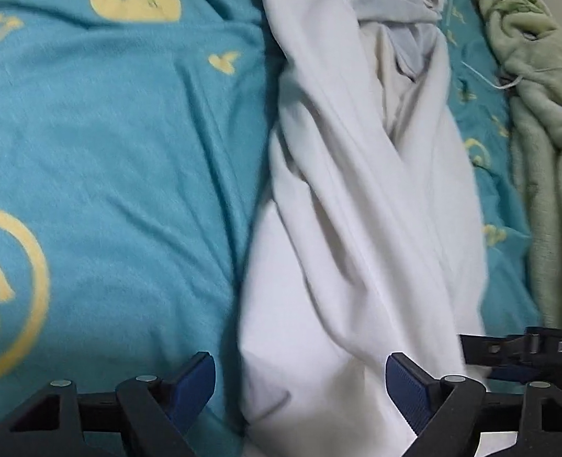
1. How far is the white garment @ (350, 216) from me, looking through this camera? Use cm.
about 19.9 cm
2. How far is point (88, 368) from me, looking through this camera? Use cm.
about 14.5 cm
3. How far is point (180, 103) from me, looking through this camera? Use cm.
about 21.2 cm
